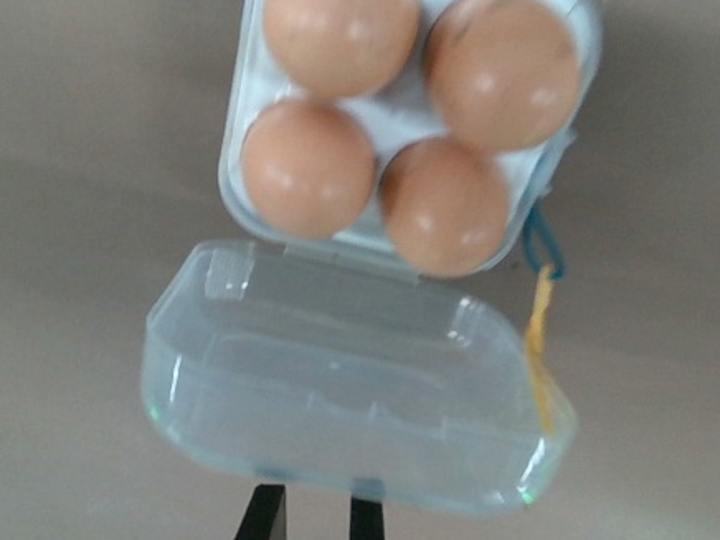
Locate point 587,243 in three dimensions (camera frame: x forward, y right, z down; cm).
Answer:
(25.9, 9.2, -1.1)

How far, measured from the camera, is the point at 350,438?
0.164 meters

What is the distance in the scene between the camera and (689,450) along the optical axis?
1.071ft

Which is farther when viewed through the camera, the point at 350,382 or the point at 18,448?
the point at 18,448

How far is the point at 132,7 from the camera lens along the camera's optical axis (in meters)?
0.212

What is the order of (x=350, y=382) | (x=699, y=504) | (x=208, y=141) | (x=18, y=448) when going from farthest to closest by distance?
(x=699, y=504)
(x=18, y=448)
(x=208, y=141)
(x=350, y=382)

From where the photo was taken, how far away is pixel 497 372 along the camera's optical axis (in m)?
0.205

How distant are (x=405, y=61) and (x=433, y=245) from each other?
5.5cm

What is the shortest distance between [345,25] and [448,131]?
0.051 m

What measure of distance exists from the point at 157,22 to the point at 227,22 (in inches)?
0.92

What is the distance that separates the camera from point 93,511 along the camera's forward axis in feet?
1.169

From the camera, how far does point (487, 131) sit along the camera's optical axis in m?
0.176

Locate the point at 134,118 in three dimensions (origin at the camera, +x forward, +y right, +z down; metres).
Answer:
(0.232, -0.082, -0.055)

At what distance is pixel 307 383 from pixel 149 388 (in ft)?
0.146

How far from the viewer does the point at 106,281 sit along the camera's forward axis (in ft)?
0.891

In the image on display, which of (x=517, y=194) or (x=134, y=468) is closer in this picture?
(x=517, y=194)

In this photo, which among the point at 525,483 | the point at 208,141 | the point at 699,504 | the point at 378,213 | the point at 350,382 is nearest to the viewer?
the point at 525,483

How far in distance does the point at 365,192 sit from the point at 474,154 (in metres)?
0.036

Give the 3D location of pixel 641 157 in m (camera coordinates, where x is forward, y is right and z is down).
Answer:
(0.239, 0.105, -0.042)

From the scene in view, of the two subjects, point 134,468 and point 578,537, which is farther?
point 578,537

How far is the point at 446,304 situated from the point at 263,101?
0.092 metres

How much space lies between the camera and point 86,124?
0.234 metres

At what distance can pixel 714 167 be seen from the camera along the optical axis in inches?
9.49
